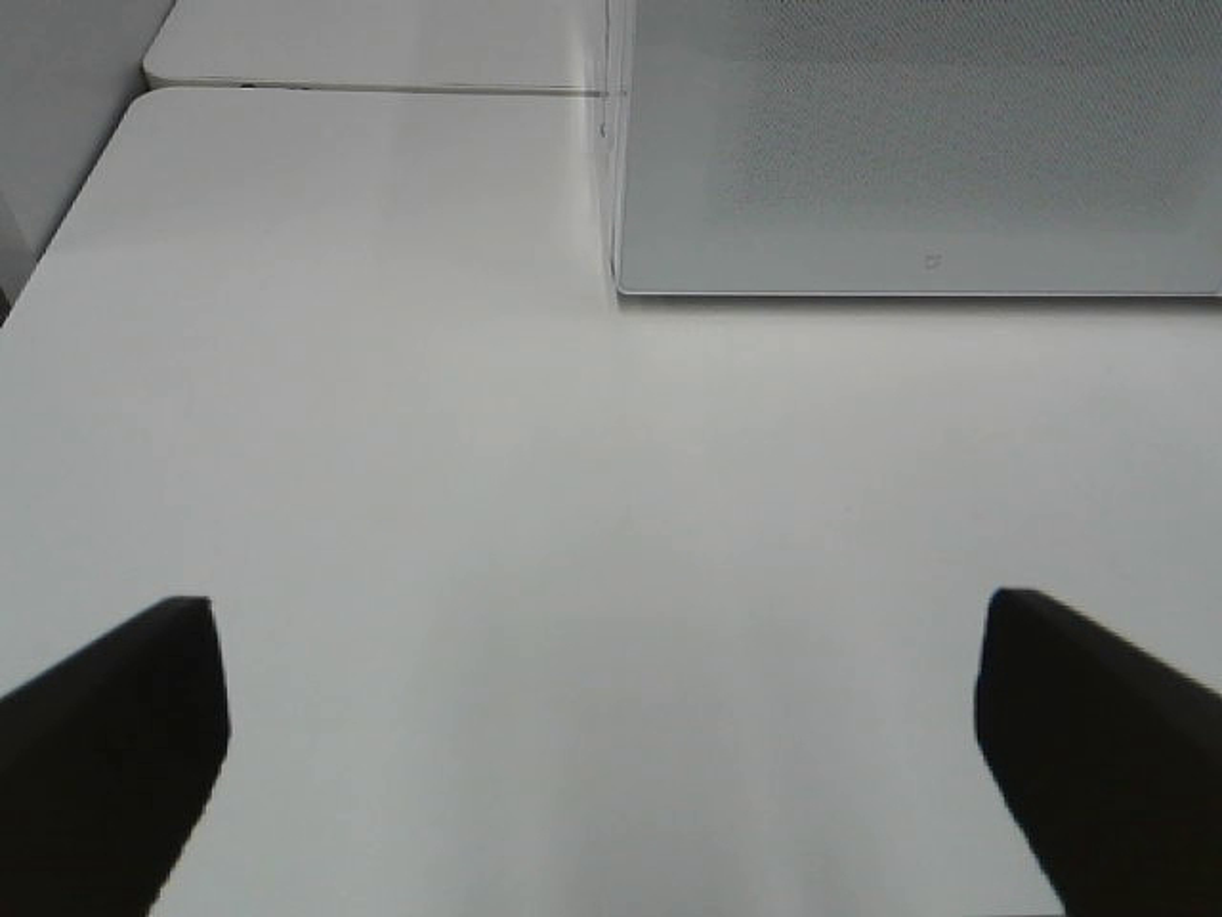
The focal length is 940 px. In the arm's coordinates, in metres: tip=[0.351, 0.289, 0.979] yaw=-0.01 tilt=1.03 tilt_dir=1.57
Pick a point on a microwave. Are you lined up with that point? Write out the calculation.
Microwave: pixel (812, 148)
Going straight down, the gripper lands: below the picture
Gap right in the picture: about 0.097 m
Gap up in the picture: about 0.316 m
Picture right, in the arm's axes = (cos(yaw), sin(yaw)) = (cos(-0.01), sin(-0.01)) = (1.000, -0.010)
Picture up, in the arm's axes = (-sin(yaw), cos(yaw)) = (0.010, 1.000)
Move = gap right * picture right + gap up * picture up = 0.097 * (1.000, -0.010) + 0.316 * (0.010, 1.000) = (0.100, 0.315) m
Goal = tip + move = (0.351, 0.289) + (0.100, 0.315) = (0.451, 0.604) m
Length of the move = sqrt(0.100^2 + 0.315^2) = 0.330 m
Lined up (within 0.02 m)? 0.330 >= 0.02, so no
